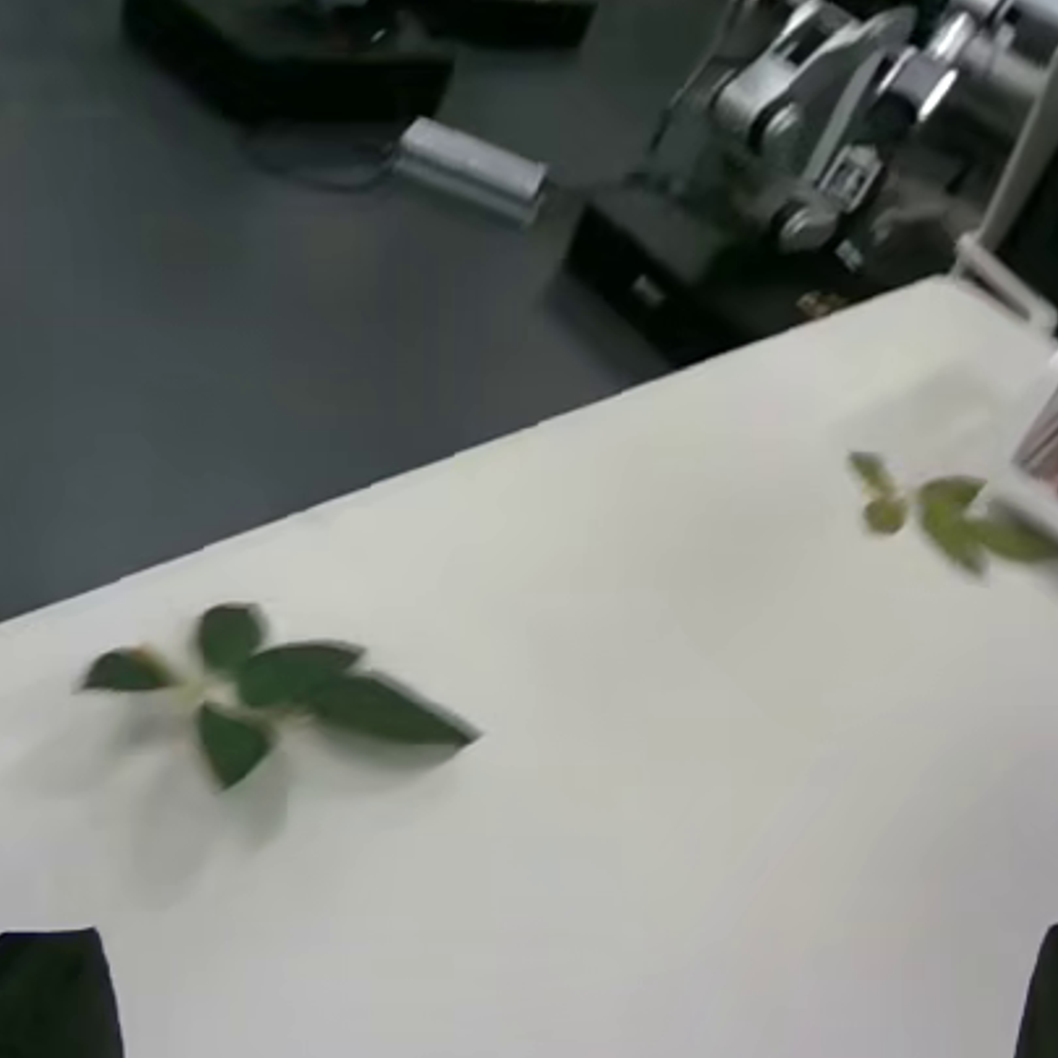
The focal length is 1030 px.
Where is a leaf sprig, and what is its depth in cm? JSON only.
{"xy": [946, 513], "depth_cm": 73.0}
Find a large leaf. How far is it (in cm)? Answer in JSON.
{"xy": [228, 745], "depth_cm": 37.0}
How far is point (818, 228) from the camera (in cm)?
243.3
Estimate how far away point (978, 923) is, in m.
0.46
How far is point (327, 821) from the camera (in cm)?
39.4
